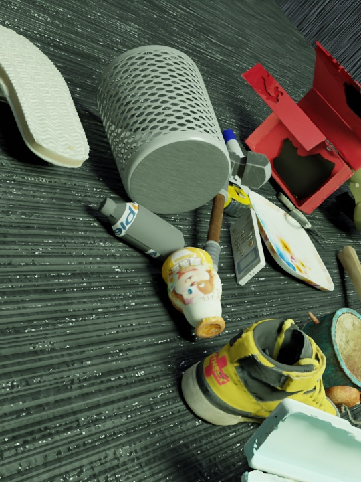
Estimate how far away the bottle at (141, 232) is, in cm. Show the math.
Edge pixels: (100, 203), (177, 250)
Real size across the line of sight: about 10.9 cm
Apparent size = sqrt((177 - 100)^2 + (250 - 203)^2) = 90 px
Focal length: about 610 px
Depth = focal length * real size / apparent size = 610 * 10.9 / 90 = 73.9 cm
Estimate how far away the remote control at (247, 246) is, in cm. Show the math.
Edge pixels: (251, 208), (241, 285)
Real size across the line of sight: about 11.6 cm
Apparent size = sqrt((251 - 241)^2 + (285 - 208)^2) = 78 px
Depth = focal length * real size / apparent size = 610 * 11.6 / 78 = 90.7 cm
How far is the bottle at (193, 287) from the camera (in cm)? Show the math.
Edge pixels: (179, 249), (213, 336)
Real size across the line of sight: about 10.9 cm
Apparent size = sqrt((213 - 179)^2 + (336 - 249)^2) = 93 px
Depth = focal length * real size / apparent size = 610 * 10.9 / 93 = 71.5 cm
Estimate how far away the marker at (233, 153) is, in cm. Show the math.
Edge pixels: (230, 128), (241, 179)
Real size across the line of sight: about 10.0 cm
Apparent size = sqrt((241 - 230)^2 + (179 - 128)^2) = 52 px
Depth = focal length * real size / apparent size = 610 * 10.0 / 52 = 117.3 cm
